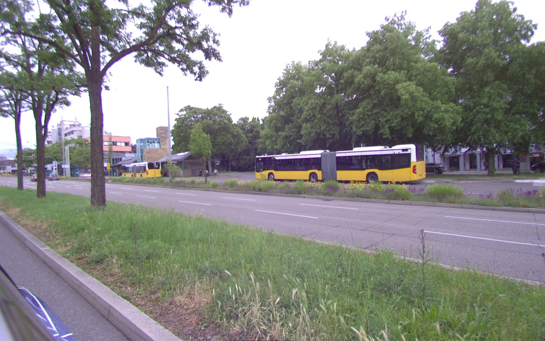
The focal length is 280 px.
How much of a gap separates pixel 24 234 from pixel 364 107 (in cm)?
2514

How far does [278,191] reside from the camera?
62.1ft

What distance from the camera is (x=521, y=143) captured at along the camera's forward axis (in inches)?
1012

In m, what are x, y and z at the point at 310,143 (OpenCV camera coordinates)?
(5.04, -3.07, 34.22)

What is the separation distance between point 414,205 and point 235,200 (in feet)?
29.7

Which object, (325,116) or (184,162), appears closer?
(325,116)

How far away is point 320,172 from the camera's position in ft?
88.6

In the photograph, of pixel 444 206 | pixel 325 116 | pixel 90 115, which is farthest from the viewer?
pixel 325 116

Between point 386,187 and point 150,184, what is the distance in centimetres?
2711

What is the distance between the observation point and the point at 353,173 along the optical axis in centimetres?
2465

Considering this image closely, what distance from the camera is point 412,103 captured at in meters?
21.8

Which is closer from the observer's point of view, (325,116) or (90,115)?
(90,115)

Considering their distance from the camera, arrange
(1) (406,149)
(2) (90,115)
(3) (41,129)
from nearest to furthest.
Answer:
(2) (90,115) → (3) (41,129) → (1) (406,149)

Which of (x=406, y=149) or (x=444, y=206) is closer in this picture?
(x=444, y=206)

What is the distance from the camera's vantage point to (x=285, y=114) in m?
36.4

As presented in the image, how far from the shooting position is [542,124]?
2605 cm

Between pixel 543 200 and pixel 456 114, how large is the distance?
13.5 metres

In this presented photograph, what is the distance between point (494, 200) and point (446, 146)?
20.2 meters

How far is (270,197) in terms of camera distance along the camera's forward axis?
1733 cm

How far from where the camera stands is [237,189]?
70.5 ft

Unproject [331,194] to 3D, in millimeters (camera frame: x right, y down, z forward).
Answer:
(3603, 1350, 15999)

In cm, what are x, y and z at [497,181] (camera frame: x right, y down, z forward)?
(1742, 88, 2151)

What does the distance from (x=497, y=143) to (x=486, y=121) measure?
4852mm
